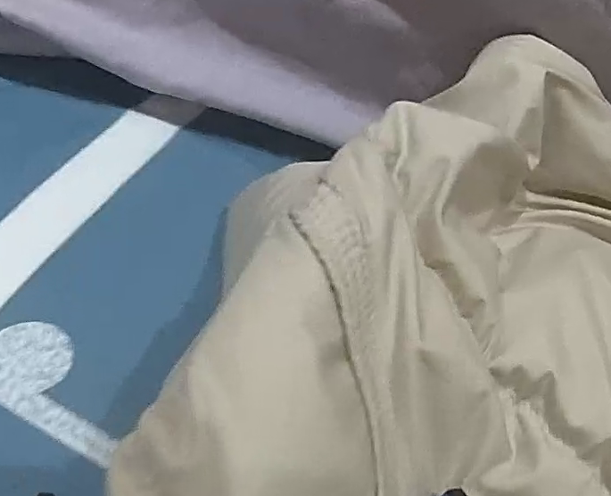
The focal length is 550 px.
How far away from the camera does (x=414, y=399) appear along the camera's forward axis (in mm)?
111

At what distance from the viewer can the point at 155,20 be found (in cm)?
23.2

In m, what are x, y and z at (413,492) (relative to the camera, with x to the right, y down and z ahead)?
(0.023, 0.050, 0.104)

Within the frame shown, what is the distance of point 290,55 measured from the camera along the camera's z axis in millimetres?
231

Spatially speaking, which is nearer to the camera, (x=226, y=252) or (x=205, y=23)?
(x=226, y=252)

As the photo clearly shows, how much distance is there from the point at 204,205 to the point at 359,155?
10.0 centimetres

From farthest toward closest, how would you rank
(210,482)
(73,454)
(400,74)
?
(400,74) → (73,454) → (210,482)

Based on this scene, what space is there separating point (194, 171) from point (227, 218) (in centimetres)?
3.0

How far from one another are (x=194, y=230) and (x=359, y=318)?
116mm

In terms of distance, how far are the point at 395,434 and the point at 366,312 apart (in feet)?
0.084

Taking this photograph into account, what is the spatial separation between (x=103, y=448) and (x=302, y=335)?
90 mm

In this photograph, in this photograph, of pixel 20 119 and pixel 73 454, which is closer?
pixel 73 454

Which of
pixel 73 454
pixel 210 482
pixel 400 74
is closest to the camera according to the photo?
pixel 210 482

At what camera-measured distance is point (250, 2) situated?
21.9 cm

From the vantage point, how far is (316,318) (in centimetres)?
10.6

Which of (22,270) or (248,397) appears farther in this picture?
(22,270)

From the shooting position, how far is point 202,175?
22.9cm

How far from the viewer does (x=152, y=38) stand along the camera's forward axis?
0.234m

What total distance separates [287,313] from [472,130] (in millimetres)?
82

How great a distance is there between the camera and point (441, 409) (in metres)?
0.114

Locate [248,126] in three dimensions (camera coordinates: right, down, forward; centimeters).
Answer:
(-2.6, -5.8, 25.3)

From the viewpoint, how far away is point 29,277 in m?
0.182

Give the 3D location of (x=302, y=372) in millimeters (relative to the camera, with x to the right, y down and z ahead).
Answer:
(0, 23, 100)
